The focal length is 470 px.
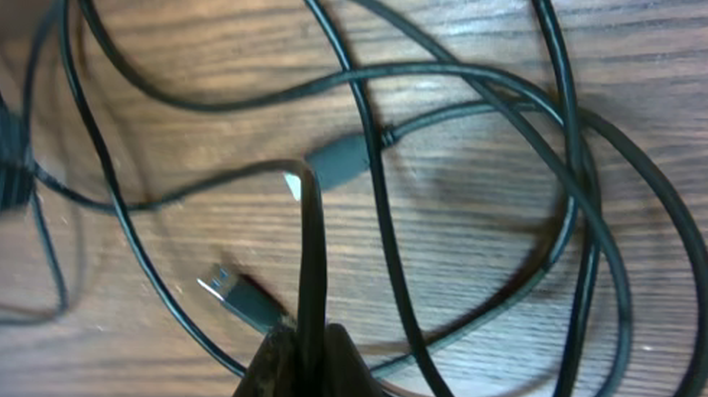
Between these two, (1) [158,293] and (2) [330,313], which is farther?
(1) [158,293]

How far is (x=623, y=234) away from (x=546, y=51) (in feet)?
0.212

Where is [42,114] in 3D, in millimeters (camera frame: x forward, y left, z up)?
(230, 163, 44)

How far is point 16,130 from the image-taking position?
0.187 m

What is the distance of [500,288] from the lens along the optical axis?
178 mm

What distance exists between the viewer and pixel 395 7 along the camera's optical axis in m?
0.161

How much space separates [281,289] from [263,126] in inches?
2.89

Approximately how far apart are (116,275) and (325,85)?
15.9cm

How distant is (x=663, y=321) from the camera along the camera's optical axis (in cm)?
16.3

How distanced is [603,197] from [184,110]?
0.166 metres

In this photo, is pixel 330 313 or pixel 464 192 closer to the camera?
pixel 464 192

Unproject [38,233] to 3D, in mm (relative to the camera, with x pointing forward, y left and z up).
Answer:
(257, 182, -20)

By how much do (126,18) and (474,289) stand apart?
0.186 m

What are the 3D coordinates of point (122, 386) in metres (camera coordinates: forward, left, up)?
(0.267, 0.135, -0.109)

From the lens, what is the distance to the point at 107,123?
217mm

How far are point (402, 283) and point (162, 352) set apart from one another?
14.5 centimetres

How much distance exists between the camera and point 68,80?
214mm

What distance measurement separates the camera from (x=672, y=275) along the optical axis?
0.518 ft

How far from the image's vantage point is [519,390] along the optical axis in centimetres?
18.7

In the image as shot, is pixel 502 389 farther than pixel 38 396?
No

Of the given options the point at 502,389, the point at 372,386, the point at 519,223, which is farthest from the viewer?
the point at 502,389

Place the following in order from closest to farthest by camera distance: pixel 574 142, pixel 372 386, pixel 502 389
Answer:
pixel 372 386
pixel 574 142
pixel 502 389

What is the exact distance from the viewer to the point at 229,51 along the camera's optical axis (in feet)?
0.610
